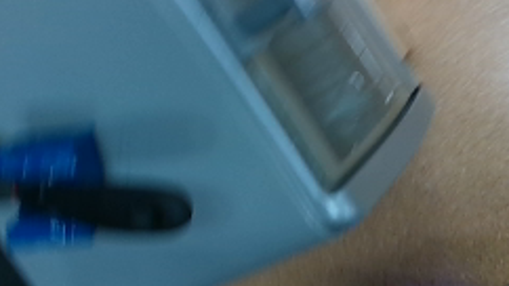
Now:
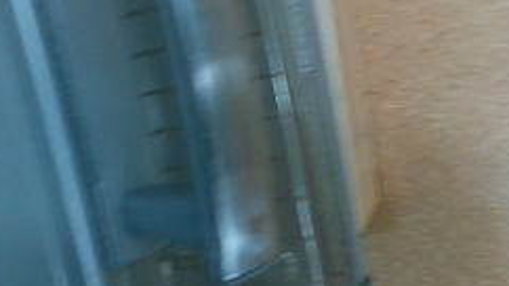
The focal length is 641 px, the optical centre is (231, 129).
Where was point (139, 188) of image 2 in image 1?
[241, 8]
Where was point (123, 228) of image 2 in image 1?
[241, 33]
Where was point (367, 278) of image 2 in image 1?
[418, 85]
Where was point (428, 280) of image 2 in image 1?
[472, 89]
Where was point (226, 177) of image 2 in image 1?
out of view
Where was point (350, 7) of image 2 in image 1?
out of view
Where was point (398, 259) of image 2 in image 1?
[444, 84]
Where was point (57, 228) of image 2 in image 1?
[205, 48]
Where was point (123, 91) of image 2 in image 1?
out of view
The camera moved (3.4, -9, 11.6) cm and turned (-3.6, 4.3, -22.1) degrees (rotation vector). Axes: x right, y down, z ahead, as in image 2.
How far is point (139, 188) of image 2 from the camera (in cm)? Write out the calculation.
Match in image 1: (241, 8)
Lens distortion: small
Without the rotation = (241, 8) rotated by (3.6, -4.3, 22.1) degrees = (247, -29)
Shift in y = -29 − 188 = -217 px
Pixels from centre = -29 − 129 = -158 px
Depth = (focal length × move down − pixels from centre × move ahead) ÷ shift = (641 × (-9) − (-158) × 11.6) ÷ (-217) = (-5769 − (-1832.8)) ÷ (-217) = -3936.2 ÷ (-217) = 18.1 cm
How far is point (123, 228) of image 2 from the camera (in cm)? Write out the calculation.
Match in image 1: (241, 33)
Lens distortion: small
Without the rotation = (241, 33) rotated by (3.6, -4.3, 22.1) degrees = (237, -6)
Shift in y = -6 − 228 = -234 px
Pixels from centre = -6 − 129 = -135 px
Depth = (focal length × move down − pixels from centre × move ahead) ÷ shift = (641 × (-9) − (-135) × 11.6) ÷ (-234) = (-5769 − (-1566)) ÷ (-234) = -4203 ÷ (-234) = 18.0 cm
